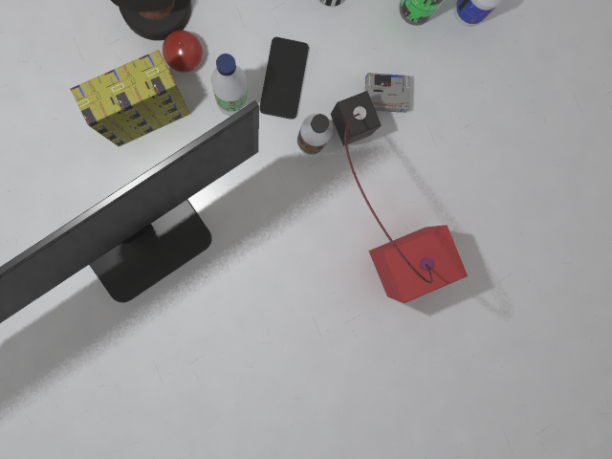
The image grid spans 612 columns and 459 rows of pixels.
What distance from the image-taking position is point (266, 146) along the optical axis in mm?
1101

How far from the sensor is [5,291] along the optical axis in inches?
27.44

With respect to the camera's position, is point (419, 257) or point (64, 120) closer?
point (419, 257)

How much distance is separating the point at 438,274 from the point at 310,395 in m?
0.35

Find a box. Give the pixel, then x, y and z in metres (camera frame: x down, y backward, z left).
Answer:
[131,99], at (-0.203, -0.885, 0.274)

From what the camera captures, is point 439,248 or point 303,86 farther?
point 303,86

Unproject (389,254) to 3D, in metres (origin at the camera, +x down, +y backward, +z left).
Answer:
(0.044, -0.983, -0.146)

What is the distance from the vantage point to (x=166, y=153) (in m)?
1.08

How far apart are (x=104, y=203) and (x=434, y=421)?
0.80 meters

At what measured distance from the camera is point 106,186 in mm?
1072

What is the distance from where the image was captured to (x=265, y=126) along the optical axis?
110.2cm

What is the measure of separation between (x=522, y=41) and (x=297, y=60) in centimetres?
46.4

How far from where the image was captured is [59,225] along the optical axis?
41.85 inches

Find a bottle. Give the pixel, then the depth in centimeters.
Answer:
(315, 133), 96.6 centimeters

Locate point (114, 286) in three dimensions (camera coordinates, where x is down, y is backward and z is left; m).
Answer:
(0.107, -1.059, 0.360)

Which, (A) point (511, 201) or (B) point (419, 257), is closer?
(B) point (419, 257)

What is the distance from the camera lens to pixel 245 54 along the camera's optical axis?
110.2 cm

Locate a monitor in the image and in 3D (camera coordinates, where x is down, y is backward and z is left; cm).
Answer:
[132, 215], at (-1.9, -76.4, 23.5)

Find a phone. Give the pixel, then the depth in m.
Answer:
(284, 77), 1.099 m

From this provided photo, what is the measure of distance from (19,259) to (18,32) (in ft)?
2.15

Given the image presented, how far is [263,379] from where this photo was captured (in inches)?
42.86
